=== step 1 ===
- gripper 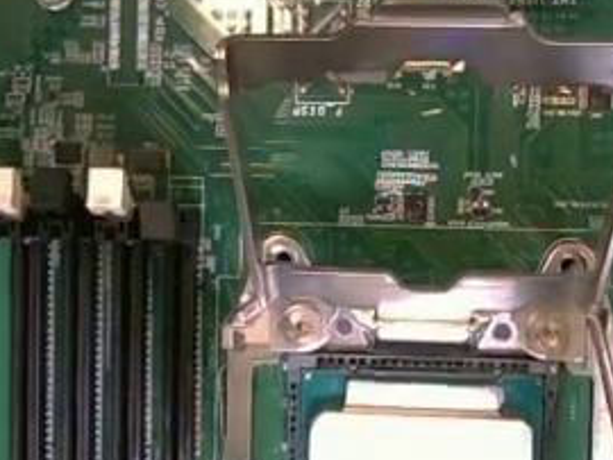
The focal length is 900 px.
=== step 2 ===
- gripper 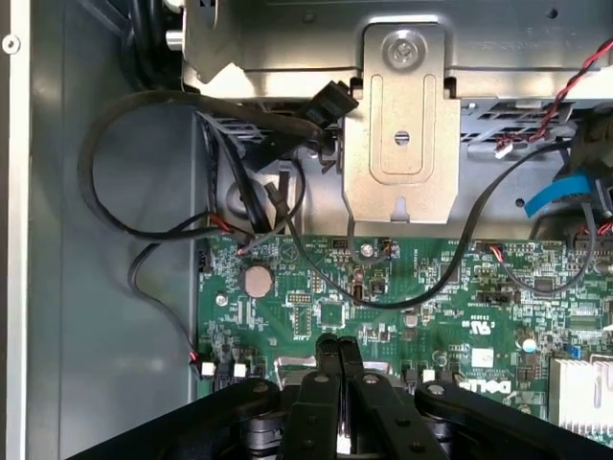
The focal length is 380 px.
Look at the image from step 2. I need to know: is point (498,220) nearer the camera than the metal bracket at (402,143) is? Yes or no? No.
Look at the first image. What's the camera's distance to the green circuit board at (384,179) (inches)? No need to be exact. 7
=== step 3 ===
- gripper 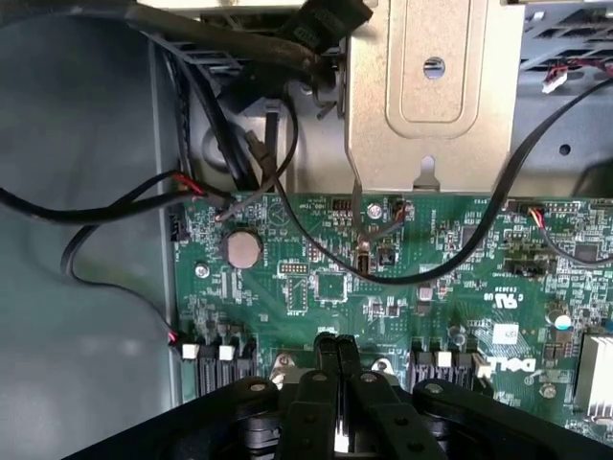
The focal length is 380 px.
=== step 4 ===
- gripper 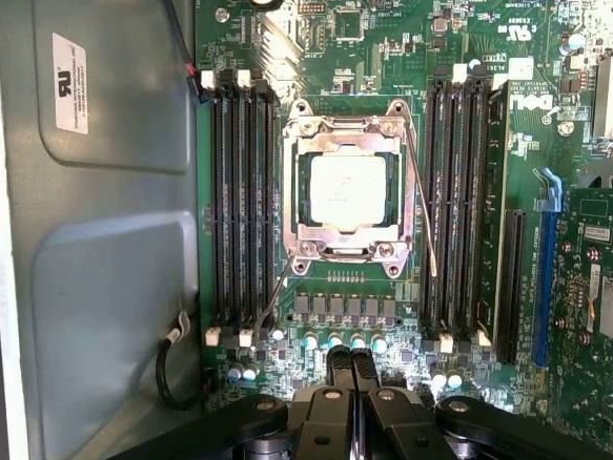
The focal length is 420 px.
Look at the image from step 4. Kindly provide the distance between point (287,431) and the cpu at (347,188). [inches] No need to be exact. 6
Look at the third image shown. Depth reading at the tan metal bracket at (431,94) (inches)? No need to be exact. 4
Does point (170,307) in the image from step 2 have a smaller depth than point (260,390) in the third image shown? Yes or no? No.
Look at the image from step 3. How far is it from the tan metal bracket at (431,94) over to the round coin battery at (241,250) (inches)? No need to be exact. 5
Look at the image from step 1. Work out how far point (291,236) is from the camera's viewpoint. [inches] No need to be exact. 7
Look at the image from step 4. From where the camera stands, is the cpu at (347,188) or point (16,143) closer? point (16,143)
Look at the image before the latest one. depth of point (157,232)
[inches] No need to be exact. 8
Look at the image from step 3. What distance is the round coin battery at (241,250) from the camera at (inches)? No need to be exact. 8
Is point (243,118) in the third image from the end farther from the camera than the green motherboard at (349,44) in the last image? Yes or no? No.
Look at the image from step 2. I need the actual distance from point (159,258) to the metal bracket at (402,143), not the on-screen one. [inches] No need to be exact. 5
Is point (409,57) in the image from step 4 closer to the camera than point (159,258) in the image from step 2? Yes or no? No.
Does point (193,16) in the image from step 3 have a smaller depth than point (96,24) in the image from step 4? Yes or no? Yes.
